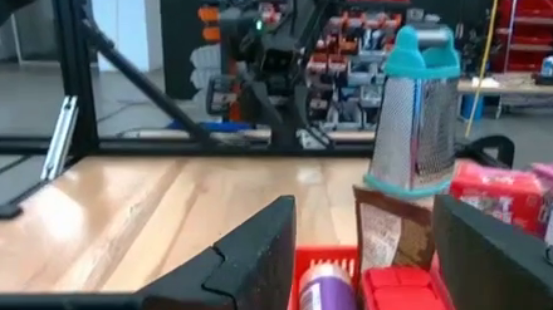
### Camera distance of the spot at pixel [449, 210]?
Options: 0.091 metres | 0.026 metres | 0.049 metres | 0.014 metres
0.091 metres

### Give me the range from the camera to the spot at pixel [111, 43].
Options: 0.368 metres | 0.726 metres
0.726 metres

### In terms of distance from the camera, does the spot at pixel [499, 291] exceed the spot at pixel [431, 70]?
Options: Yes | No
No

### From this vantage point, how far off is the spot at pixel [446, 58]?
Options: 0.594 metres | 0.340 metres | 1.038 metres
0.594 metres

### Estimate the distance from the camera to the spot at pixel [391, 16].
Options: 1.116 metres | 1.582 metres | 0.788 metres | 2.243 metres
2.243 metres

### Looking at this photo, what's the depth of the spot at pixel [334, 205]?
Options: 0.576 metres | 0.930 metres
0.576 metres

